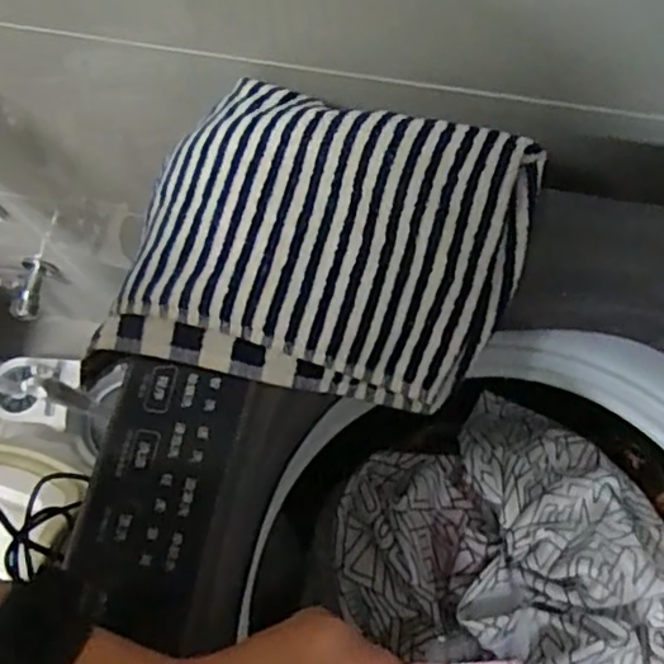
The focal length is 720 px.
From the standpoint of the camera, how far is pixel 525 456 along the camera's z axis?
542mm

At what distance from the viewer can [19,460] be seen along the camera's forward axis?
3.295ft

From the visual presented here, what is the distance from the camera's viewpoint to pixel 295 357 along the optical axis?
369 mm

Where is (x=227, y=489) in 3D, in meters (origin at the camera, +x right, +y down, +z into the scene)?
(-0.051, 0.075, 0.364)

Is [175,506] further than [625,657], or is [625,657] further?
[625,657]

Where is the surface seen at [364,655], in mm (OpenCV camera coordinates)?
(13, 131, 316)

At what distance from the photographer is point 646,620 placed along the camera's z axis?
50.8 centimetres

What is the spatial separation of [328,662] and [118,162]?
89.8 cm

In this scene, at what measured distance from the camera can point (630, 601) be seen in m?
0.50

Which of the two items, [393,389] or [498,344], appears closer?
[393,389]

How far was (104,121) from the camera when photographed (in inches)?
38.80

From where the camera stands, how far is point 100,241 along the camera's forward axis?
115.5cm

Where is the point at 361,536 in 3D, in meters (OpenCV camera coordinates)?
(0.021, 0.142, 0.533)

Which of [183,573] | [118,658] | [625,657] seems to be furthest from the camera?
[625,657]

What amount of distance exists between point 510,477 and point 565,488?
0.04 meters

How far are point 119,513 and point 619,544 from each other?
338 mm

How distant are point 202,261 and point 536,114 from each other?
22.5 cm

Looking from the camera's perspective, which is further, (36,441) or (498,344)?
(36,441)

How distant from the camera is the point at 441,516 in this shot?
0.55 metres

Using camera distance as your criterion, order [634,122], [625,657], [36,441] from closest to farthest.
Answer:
[634,122]
[625,657]
[36,441]

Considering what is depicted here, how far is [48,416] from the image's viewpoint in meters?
1.14

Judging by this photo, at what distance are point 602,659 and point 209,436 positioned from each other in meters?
0.29

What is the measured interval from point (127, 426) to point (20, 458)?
71.4 cm
